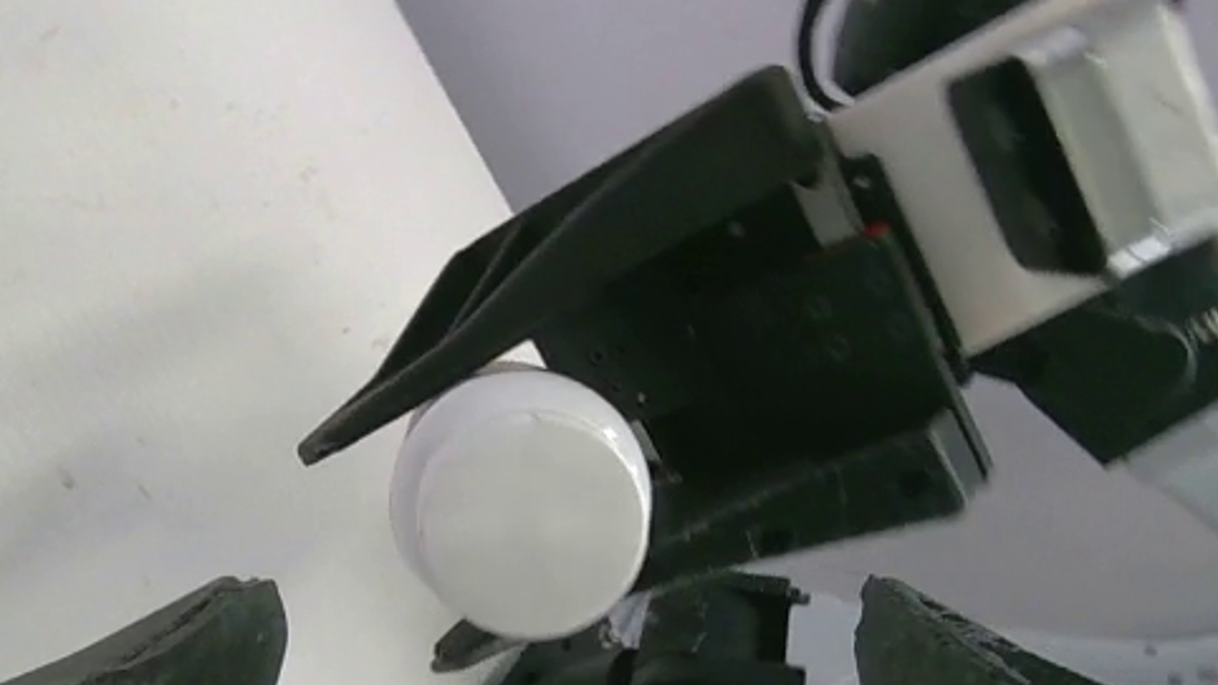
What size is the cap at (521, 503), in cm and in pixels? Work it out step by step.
Actual size ≈ 4.9 cm
Edge pixels: (483, 373), (561, 635)
Apparent size = √((561 − 483)² + (635 − 373)²) = 273 px
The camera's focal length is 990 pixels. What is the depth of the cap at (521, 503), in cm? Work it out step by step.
Distance from the camera = focal length × actual size / apparent size = 990 × 4.9 / 273 = 17.8 cm
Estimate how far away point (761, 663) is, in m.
0.417
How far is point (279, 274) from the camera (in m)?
0.469
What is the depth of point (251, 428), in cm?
42.4
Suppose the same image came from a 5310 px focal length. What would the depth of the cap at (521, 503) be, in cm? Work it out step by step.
Distance from the camera = focal length × actual size / apparent size = 5310 × 4.9 / 273 = 95.3 cm
